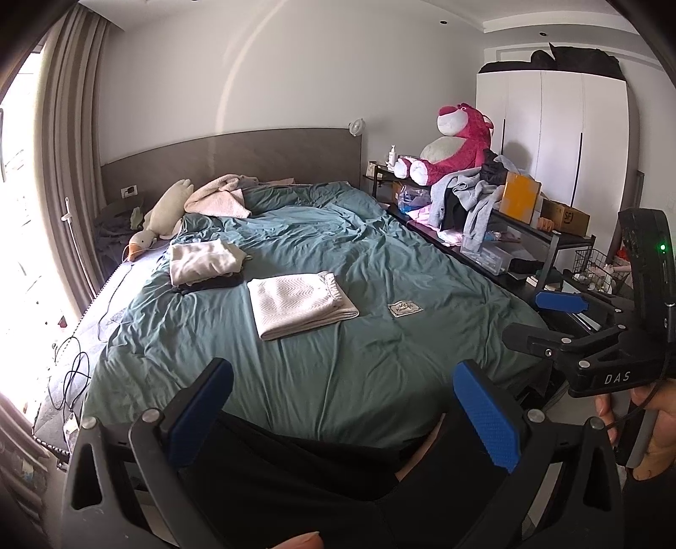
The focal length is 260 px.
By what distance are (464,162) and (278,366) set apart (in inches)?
54.20

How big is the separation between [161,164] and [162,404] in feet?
6.566

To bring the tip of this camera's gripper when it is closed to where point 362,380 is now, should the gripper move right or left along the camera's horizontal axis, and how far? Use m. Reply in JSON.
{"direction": "right", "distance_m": 0.048}

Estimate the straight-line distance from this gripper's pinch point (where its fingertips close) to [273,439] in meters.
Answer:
0.367

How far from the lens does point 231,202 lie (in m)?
1.443

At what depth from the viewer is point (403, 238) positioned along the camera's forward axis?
118.0cm

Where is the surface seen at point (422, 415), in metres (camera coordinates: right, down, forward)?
(0.178, 0.290, 0.492)

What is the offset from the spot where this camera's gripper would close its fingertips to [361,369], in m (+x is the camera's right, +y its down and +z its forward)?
(0.046, 0.163, 0.436)

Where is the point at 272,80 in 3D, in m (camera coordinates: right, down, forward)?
(-0.554, -1.641, 1.550)

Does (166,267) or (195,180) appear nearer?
(166,267)

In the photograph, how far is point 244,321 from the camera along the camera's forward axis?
27.40 inches

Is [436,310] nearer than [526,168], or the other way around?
[436,310]

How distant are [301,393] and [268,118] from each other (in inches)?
79.88

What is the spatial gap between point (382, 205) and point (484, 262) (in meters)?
0.845

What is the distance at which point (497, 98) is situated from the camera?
1549 millimetres

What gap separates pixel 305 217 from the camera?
1477 mm

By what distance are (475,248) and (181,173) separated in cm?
212.1

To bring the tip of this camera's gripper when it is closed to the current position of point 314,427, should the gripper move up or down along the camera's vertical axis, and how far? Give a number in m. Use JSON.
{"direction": "down", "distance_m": 0.254}

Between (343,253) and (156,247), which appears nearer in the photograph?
(343,253)

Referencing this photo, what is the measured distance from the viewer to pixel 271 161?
186.8cm

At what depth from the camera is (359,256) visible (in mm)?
1098

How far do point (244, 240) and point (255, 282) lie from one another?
49.2 centimetres

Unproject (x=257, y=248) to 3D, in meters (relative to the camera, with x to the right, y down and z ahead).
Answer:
(-0.388, -0.162, 1.146)

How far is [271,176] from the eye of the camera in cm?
192.5

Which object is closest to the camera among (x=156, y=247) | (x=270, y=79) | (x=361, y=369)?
(x=361, y=369)

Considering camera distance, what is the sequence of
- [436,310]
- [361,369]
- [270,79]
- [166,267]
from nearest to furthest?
[361,369], [436,310], [166,267], [270,79]

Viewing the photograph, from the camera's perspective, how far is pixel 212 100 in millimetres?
1478
